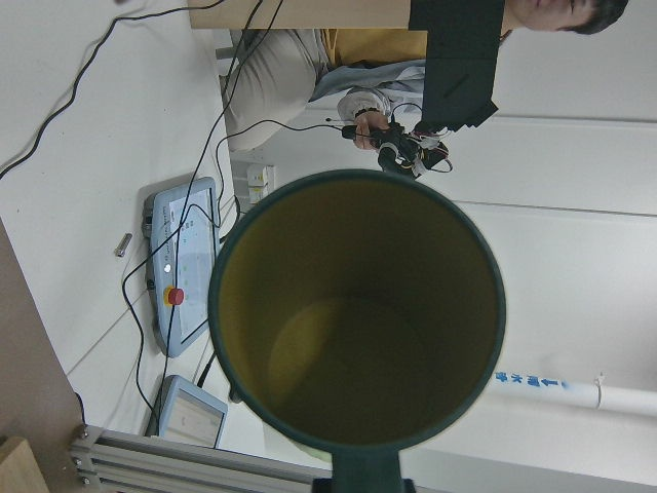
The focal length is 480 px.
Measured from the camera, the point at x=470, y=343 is 0.13 meters away.
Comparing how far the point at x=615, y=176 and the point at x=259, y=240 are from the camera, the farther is the point at x=615, y=176.
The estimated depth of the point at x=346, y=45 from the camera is 1.34 meters.
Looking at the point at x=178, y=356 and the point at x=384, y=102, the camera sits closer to the point at x=178, y=356.
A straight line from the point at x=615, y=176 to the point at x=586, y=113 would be 0.33 meters long.
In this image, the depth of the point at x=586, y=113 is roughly 2.05 meters.
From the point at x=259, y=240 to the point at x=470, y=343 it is 0.07 meters.
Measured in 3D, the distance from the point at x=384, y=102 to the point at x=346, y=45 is 0.20 meters.
